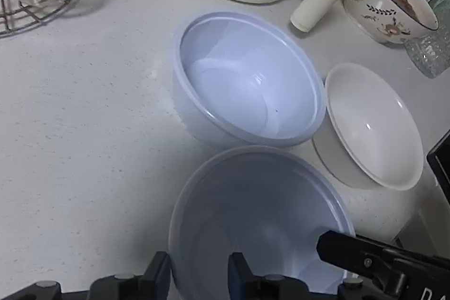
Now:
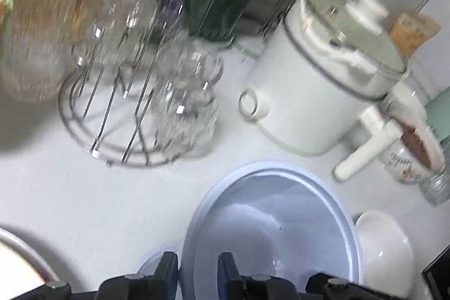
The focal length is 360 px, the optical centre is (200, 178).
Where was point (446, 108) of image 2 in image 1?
out of view
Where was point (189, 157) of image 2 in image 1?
[72, 15]
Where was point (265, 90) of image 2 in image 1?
out of view
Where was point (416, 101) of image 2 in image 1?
out of view
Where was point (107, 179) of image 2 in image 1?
out of view
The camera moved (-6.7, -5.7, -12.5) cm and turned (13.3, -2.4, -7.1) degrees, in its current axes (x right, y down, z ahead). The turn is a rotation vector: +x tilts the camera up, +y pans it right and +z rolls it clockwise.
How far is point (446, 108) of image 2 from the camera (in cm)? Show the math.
Match in image 1: out of view, so can't triangulate
Depth ≈ 60.5 cm
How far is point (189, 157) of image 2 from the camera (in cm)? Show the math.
Match in image 1: (72, 15)
Lens distortion: too large to triangulate
Depth ≈ 41.3 cm
